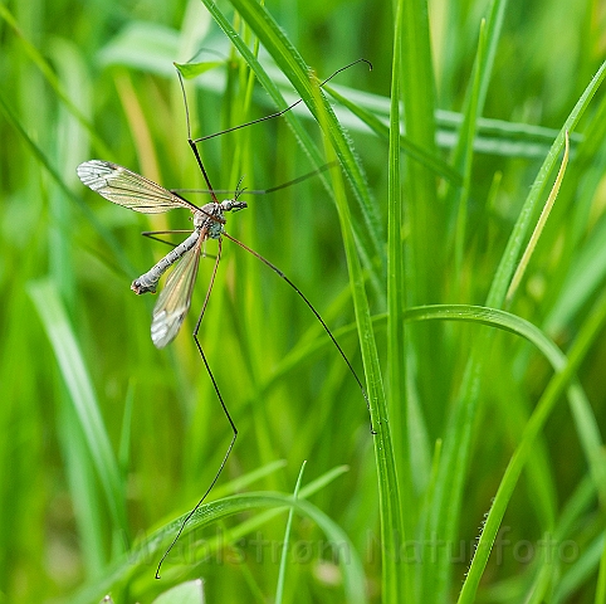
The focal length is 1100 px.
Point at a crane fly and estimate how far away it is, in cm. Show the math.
Pixel: (190, 256)
Endpoints: (156, 576), (179, 74)
Span in pixels = sqrt((179 - 156)^2 + (576 - 74)^2) = 503 px
True span ≈ 6.6 cm
Distance = focal length * true span / span in pixels = 1100 * 6.6 / 503 = 14.4 cm
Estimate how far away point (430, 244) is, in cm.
13.9
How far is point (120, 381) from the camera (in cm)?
17.7
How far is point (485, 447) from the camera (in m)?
0.158
